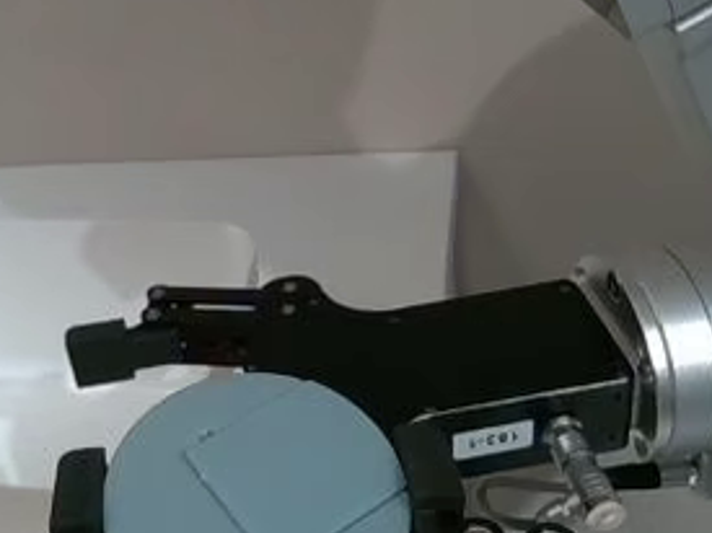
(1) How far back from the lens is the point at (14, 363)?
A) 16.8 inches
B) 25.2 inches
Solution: B
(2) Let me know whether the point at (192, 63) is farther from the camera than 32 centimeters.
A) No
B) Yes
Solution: B
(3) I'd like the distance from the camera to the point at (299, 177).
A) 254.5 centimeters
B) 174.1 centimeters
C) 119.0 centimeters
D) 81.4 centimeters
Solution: D
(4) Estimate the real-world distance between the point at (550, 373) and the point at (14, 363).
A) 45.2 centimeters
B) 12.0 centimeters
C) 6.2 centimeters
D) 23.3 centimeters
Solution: A
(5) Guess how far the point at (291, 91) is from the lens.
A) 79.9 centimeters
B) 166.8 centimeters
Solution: A
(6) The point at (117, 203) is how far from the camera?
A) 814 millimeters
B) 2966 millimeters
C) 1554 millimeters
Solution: A
